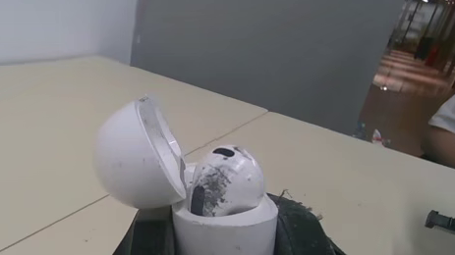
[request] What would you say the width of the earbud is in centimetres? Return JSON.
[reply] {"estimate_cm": 1.4}
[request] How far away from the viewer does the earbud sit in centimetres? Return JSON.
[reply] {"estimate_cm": 7.2}
